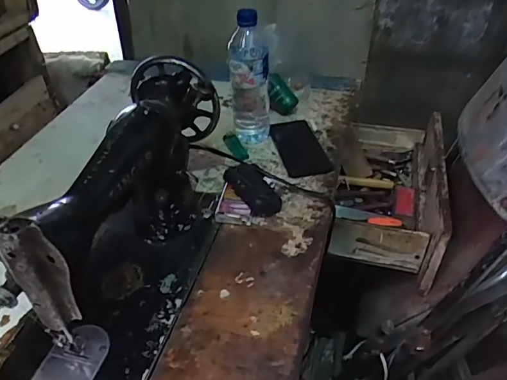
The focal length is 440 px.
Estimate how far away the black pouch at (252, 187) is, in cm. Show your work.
Edge pixels: (233, 166), (272, 215)
Physical span across the view ≈ 9.6 cm
Span in pixels = √((272 − 233)² + (215 − 166)²) = 63 px
Distance from the camera = focal length × physical span ÷ span in pixels = 440 × 9.6 ÷ 63 = 67.0 cm
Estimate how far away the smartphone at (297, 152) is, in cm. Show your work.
Edge pixels: (288, 121), (312, 175)
Physical span across the view ≈ 10.7 cm
Span in pixels = √((312 − 288)² + (175 − 121)²) = 59 px
Distance from the camera = focal length × physical span ÷ span in pixels = 440 × 10.7 ÷ 59 = 79.8 cm
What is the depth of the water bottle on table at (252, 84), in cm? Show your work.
Edge pixels: (246, 8), (250, 143)
Physical span across the view ≈ 22.8 cm
Span in pixels = √((250 − 246)² + (143 − 8)²) = 135 px
Distance from the camera = focal length × physical span ÷ span in pixels = 440 × 22.8 ÷ 135 = 74.3 cm
